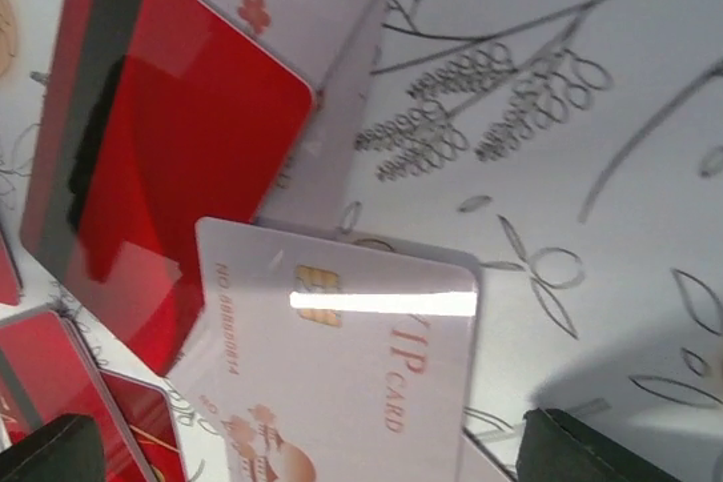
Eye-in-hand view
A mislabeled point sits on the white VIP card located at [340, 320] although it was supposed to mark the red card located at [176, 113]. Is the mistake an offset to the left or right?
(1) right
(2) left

(1)

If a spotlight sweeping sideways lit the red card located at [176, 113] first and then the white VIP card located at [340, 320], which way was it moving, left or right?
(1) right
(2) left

(1)

